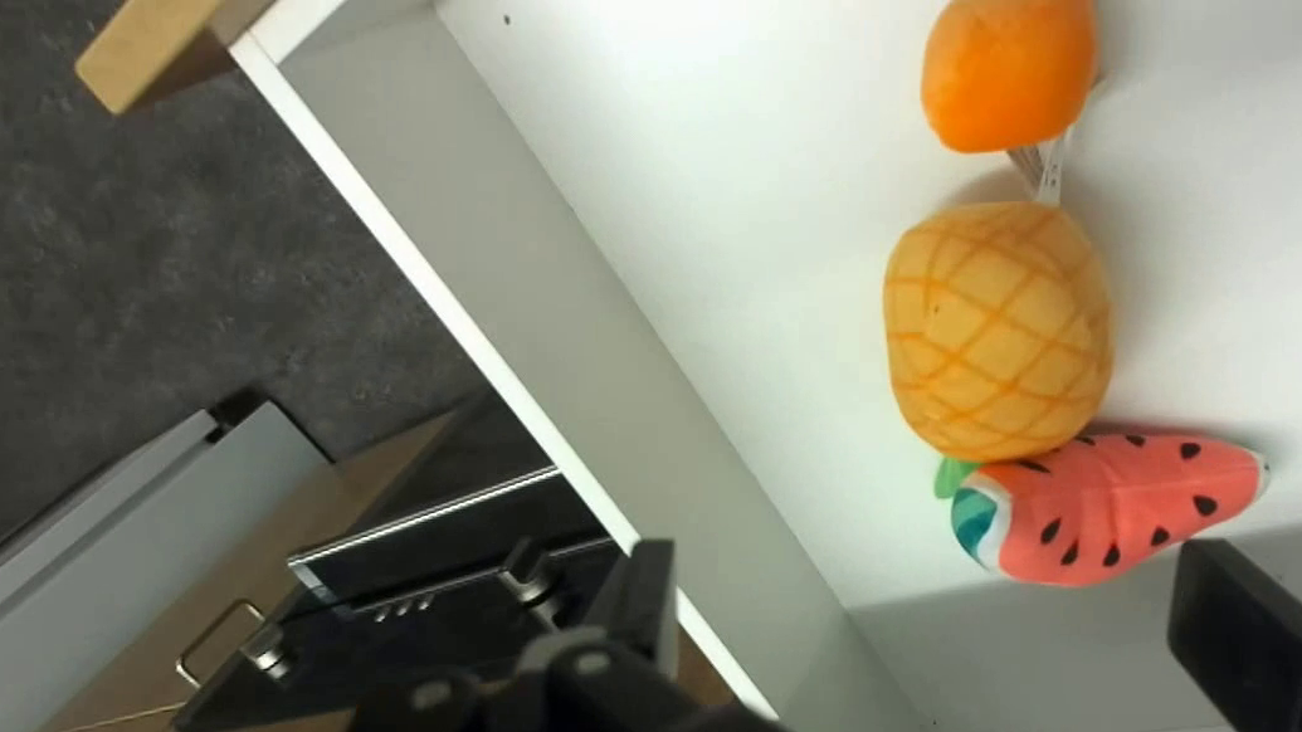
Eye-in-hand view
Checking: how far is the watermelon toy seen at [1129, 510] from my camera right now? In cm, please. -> about 34.8 centimetres
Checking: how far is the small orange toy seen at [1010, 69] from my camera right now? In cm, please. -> about 26.9 centimetres
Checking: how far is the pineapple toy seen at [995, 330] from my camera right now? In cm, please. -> about 29.2 centimetres
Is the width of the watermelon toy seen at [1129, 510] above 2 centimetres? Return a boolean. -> true
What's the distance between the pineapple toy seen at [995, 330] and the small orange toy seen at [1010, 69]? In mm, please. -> about 76 millimetres
